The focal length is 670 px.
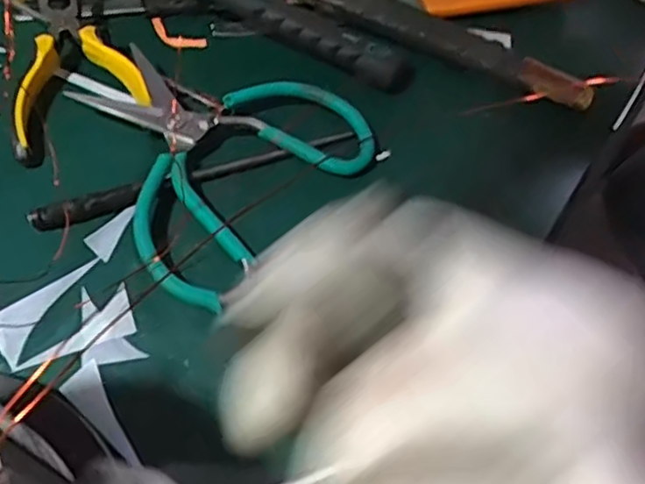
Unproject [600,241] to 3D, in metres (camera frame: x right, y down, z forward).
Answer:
(0.482, -0.001, 1.155)

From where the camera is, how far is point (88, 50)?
0.434 m

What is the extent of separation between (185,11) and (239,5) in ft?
0.187

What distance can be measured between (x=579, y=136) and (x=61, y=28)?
1.166ft

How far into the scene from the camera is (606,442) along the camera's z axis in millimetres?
125

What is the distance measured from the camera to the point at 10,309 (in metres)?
0.360

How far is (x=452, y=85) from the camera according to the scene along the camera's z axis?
45.2cm

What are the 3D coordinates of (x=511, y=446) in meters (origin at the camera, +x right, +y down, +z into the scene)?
(0.034, 0.037, 0.121)

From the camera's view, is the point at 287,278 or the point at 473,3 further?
the point at 473,3

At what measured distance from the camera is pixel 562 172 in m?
0.451

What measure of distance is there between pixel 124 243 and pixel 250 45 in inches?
6.79

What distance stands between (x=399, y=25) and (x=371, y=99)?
6.2 cm

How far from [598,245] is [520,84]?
0.824 metres

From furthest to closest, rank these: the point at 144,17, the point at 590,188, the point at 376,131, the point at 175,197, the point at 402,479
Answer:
1. the point at 590,188
2. the point at 144,17
3. the point at 376,131
4. the point at 175,197
5. the point at 402,479

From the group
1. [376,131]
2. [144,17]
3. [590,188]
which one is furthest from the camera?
[590,188]

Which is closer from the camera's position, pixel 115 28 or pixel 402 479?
pixel 402 479

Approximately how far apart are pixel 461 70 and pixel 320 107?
0.337ft

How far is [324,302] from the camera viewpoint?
5.34 inches

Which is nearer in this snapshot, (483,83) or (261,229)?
(261,229)

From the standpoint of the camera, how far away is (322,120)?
1.427ft

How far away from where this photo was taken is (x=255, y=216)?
39.3 cm

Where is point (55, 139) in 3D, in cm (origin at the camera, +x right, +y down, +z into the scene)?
(-16.6, -6.4, 41.6)

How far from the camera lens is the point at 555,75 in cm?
44.7
